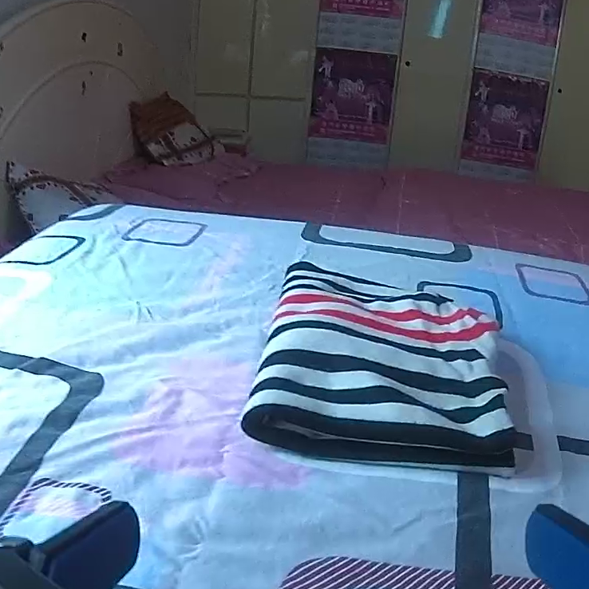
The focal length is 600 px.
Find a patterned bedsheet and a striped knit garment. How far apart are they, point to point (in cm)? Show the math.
Patterned bedsheet: pixel (90, 370), depth ≈ 51.2 cm
Striped knit garment: pixel (369, 370), depth ≈ 48.1 cm
Offset in the image plane ≈ 25.2 cm
Depth offset = 51.2 − 48.1 = 3.1 cm
Total distance = √(offset in the image plane² + depth offset²) = √(25.2² + 3.1²) = 25.4 cm
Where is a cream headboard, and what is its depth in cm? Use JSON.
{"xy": [45, 93], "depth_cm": 133.7}
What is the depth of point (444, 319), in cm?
57.1
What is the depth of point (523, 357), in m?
0.62
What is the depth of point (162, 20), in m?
2.07
